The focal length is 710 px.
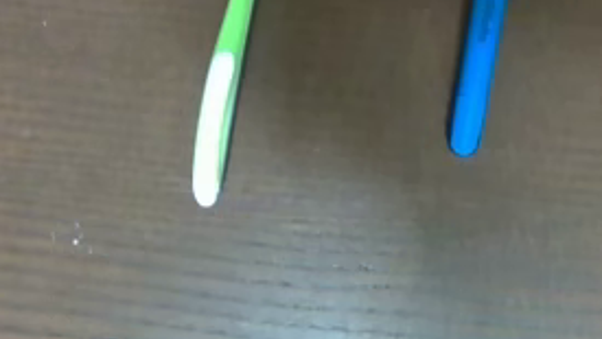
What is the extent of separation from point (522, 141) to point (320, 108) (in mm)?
70

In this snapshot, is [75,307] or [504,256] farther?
[75,307]

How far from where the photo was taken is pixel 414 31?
0.241 metres

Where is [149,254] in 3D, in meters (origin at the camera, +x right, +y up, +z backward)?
(-0.048, -0.028, -0.255)

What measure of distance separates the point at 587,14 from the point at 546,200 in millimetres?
67

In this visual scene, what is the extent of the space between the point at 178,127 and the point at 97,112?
27 millimetres

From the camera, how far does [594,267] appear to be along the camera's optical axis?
0.765 ft

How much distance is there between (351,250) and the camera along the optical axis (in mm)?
245

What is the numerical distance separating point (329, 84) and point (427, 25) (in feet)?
0.129

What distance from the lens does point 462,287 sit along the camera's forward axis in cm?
24.0

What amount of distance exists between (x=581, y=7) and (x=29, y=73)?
0.617ft

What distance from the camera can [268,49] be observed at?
24.8 cm

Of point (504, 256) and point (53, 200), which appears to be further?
point (53, 200)

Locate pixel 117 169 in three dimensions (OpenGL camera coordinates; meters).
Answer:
(-0.059, 0.001, -0.256)

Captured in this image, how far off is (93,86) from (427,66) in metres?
0.112

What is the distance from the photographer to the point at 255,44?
9.81 inches

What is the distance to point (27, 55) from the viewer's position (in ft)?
0.853

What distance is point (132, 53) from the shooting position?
0.837ft

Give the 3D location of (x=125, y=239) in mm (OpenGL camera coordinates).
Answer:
(-55, -23, -256)

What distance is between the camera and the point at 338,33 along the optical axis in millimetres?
245
